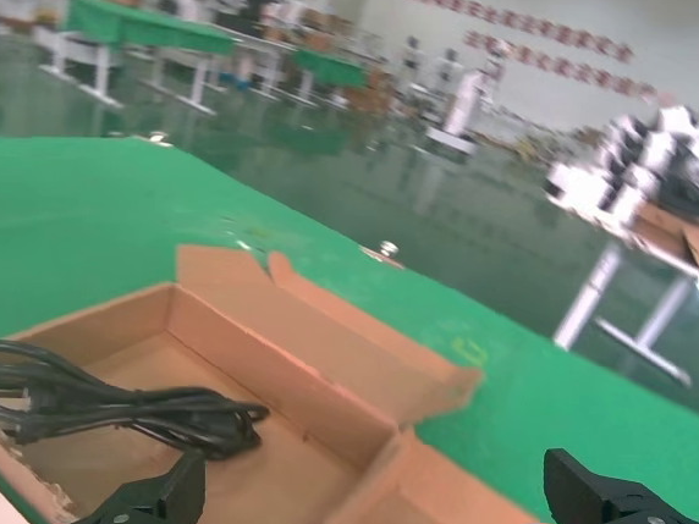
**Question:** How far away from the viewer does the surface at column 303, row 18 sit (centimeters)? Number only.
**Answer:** 499.8

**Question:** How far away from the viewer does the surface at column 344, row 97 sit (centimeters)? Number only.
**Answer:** 519.1

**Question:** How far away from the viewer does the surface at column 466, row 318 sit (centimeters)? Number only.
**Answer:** 64.3

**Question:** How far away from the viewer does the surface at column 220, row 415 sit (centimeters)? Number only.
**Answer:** 32.9

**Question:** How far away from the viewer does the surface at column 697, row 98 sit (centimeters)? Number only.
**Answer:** 426.7

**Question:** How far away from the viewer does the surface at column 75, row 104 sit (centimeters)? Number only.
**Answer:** 337.7

